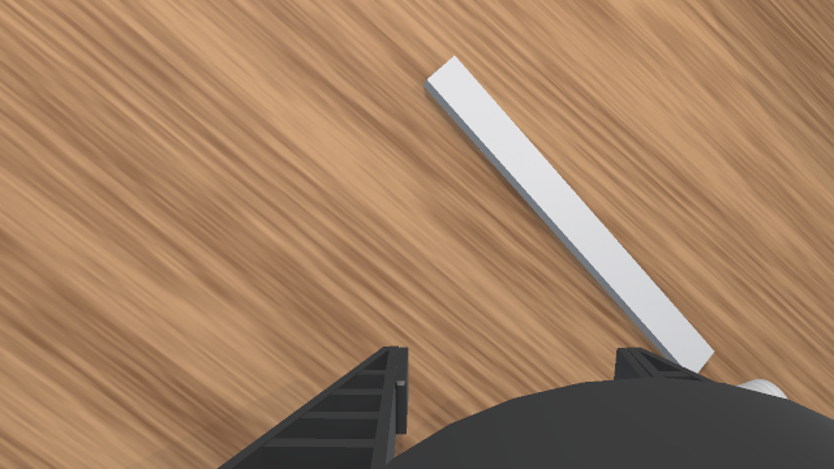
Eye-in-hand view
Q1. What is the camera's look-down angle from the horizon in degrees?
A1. Roughly 76°

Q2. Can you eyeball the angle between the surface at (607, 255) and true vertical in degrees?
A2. Roughly 90°

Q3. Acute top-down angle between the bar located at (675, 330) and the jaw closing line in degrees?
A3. Roughly 46°

